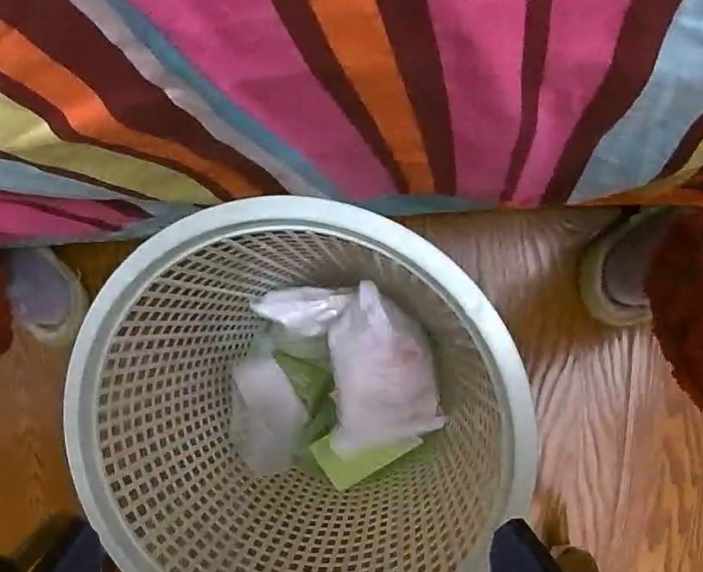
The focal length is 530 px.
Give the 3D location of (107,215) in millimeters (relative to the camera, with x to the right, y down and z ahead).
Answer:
(-161, -52, 327)

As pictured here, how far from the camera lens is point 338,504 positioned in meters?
0.401

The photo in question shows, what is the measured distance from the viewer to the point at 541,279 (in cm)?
44.4

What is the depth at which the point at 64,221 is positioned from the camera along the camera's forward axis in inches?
12.18

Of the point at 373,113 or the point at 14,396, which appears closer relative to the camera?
the point at 373,113

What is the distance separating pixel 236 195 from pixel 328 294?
12.1cm

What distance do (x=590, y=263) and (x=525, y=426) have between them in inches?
9.86

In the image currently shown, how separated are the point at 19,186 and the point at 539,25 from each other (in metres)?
0.224

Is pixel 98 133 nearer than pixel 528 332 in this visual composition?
Yes

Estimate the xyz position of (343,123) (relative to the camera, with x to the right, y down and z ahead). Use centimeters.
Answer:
(-0.2, -6.3, 19.8)

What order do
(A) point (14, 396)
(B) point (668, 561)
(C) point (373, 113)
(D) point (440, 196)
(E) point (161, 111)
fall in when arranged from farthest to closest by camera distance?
(A) point (14, 396)
(B) point (668, 561)
(D) point (440, 196)
(C) point (373, 113)
(E) point (161, 111)

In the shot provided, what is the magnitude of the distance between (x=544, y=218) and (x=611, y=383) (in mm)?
158

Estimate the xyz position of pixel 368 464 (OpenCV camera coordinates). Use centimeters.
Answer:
(1.5, 14.2, 40.8)

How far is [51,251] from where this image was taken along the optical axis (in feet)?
1.644

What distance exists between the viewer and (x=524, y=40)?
0.131 meters

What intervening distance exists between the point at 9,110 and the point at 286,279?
0.267 m

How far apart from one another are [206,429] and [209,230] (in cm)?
19.8

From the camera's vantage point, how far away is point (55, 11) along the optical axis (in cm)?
10.9

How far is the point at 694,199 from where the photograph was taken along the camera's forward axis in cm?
24.2

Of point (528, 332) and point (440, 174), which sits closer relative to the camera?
point (440, 174)

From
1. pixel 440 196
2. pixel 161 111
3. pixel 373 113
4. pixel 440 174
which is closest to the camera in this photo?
pixel 161 111

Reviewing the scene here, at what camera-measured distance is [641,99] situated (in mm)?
153

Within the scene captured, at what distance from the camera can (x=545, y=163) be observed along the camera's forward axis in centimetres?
23.1
